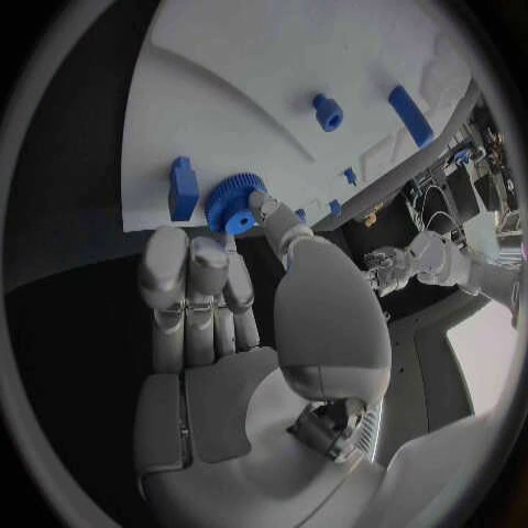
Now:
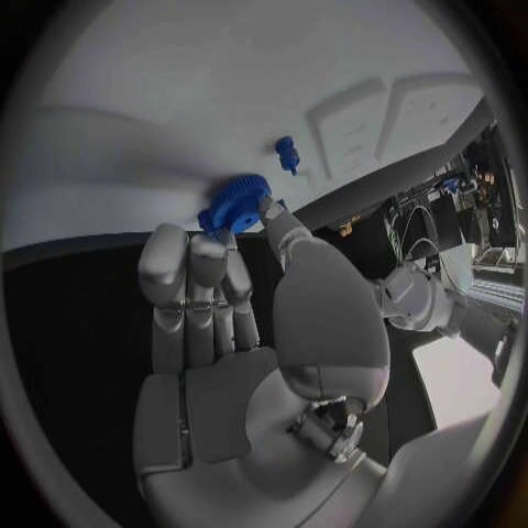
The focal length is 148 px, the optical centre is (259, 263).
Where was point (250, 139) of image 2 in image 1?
[336, 170]
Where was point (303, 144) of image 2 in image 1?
[355, 168]
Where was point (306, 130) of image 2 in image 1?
[357, 162]
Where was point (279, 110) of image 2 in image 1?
[350, 158]
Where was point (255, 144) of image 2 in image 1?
[337, 172]
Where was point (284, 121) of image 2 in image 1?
[350, 161]
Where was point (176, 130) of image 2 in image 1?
[315, 168]
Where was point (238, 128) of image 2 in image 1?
[334, 167]
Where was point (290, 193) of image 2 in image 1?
[341, 194]
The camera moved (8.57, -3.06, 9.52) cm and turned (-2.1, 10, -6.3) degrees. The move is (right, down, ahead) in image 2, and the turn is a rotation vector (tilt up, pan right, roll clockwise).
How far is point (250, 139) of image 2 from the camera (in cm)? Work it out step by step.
Match in image 1: (336, 170)
Lens distortion: too large to triangulate
Depth by eye ≈ 8.0 cm
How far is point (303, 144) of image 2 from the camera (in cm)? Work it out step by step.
Match in image 1: (355, 168)
Lens distortion: too large to triangulate
Depth by eye ≈ 9.6 cm
